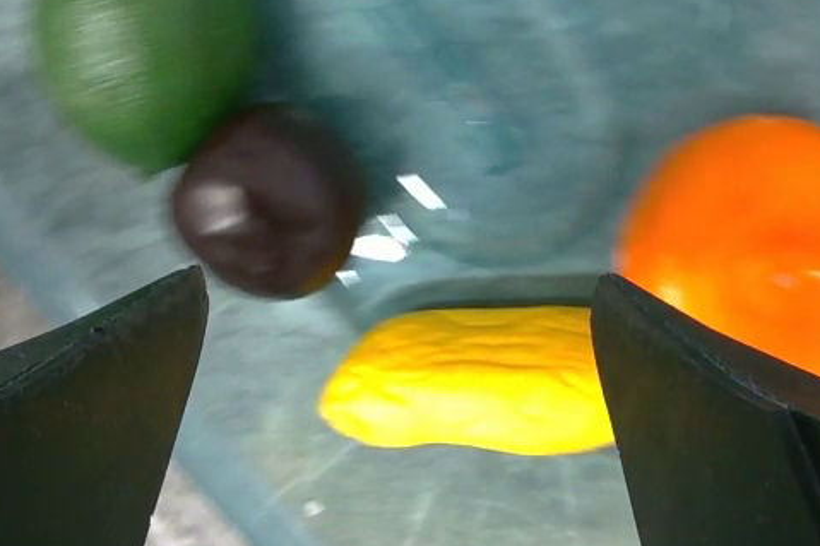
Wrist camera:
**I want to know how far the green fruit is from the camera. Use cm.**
The camera is separated from the green fruit by 19.1 centimeters.

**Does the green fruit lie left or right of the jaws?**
Horizontally, the green fruit is offset from the gripper to the left.

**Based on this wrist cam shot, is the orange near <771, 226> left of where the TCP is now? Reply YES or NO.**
NO

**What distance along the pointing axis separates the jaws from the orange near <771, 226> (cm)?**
In the gripper's forward direction, the gap from the tips to the orange near <771, 226> measures 3.0 centimeters.

